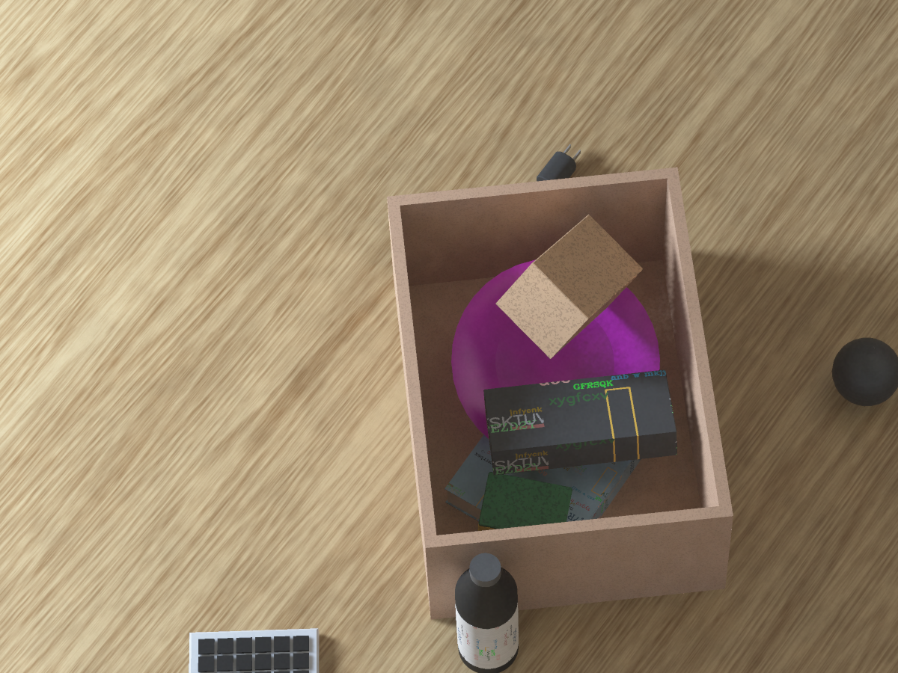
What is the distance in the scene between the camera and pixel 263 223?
3.593m

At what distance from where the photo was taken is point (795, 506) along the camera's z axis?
3.413 m

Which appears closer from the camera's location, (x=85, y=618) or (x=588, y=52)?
(x=85, y=618)

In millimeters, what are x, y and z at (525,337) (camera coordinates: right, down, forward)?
(79, 1, 3436)

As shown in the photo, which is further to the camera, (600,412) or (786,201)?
(786,201)

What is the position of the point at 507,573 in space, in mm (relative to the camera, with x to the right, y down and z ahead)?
(57, 231, 3228)

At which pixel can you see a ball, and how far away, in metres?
[866, 372], 3.410 metres

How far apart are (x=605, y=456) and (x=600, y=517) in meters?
0.096

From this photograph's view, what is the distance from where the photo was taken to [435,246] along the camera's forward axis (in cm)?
348.0

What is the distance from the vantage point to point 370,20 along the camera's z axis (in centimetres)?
371.7

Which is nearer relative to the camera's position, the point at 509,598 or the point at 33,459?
the point at 509,598

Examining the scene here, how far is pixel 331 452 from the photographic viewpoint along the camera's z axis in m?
3.457

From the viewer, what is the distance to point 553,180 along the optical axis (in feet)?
11.189

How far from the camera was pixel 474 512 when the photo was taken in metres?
3.403

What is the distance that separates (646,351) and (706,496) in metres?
0.181

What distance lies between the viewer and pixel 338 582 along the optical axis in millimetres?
3385

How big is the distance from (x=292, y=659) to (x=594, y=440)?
0.374 metres

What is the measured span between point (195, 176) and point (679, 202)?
0.562m

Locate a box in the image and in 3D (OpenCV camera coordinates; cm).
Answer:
(569,286), at (12.0, -5.0, 331.6)
